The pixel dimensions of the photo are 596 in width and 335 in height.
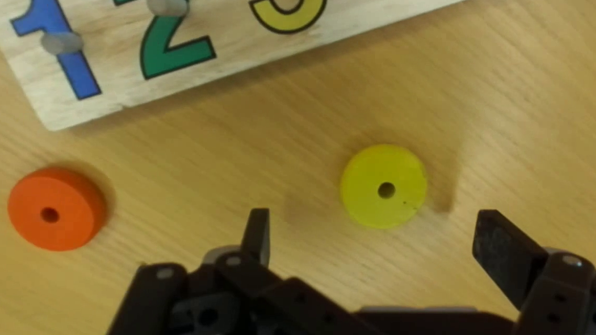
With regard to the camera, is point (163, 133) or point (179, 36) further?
point (163, 133)

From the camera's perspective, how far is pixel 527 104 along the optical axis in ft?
0.523

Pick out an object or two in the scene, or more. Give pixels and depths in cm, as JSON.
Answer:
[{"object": "orange token", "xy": [57, 210], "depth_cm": 16.3}, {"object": "yellow token", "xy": [383, 185], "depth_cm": 16.4}]

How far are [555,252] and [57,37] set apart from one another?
17.6 cm

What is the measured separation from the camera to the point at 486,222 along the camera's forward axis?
0.148 meters

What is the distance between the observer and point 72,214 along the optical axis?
0.163m

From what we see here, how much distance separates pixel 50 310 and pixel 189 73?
142 millimetres

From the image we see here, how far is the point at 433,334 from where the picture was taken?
0.286 feet

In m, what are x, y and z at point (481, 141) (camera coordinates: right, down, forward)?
(0.079, -0.011, 0.164)

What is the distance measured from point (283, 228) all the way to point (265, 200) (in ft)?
0.053

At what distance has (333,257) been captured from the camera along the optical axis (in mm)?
183

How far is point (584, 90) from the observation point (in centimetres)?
15.8

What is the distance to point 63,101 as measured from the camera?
14.6cm

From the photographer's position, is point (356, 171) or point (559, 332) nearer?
point (559, 332)

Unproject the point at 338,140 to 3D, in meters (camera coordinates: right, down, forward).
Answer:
(0.017, -0.012, 0.164)

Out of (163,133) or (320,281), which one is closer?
(163,133)

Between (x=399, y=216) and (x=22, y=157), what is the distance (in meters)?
0.163

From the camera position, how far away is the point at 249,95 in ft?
0.515
